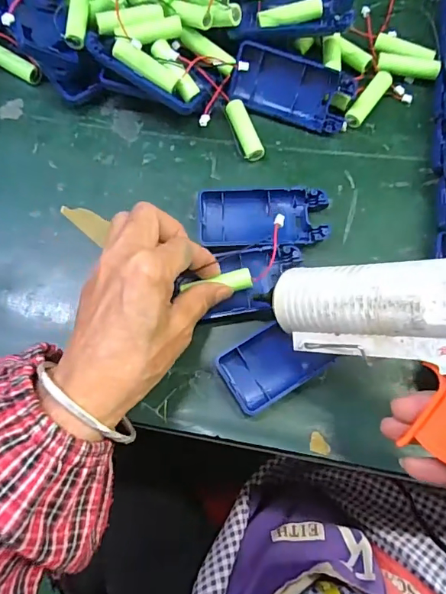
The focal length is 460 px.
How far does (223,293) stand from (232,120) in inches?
5.62

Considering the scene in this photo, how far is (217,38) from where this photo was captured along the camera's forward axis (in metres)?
0.354

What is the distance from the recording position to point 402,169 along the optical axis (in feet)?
1.185

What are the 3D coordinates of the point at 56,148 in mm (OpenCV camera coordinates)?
(-131, -117, 364)

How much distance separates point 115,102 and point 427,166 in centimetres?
25.3

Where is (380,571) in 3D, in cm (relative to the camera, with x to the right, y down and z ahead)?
(15.6, 27.2, 45.8)

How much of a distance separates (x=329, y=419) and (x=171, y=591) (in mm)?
349

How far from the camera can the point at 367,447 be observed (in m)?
0.300

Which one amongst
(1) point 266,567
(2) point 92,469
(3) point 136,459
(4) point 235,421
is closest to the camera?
(2) point 92,469

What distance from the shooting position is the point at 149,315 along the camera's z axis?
24.0 centimetres

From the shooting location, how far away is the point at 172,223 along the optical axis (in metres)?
0.302

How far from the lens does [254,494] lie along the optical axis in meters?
0.519

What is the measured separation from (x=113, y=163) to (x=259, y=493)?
384mm

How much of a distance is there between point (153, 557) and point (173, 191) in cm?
42.4

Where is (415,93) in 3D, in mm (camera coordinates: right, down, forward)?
(157, -166, 377)

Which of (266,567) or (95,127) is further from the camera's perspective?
(266,567)

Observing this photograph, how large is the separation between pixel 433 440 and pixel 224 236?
0.192 m

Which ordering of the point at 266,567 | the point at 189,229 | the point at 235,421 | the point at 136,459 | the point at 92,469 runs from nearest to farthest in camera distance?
the point at 92,469
the point at 235,421
the point at 189,229
the point at 266,567
the point at 136,459

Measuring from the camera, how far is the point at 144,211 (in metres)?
0.285

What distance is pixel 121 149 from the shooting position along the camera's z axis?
1.192ft

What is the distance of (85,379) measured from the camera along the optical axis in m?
0.232

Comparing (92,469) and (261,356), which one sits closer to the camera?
(92,469)

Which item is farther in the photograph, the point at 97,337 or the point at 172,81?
the point at 172,81
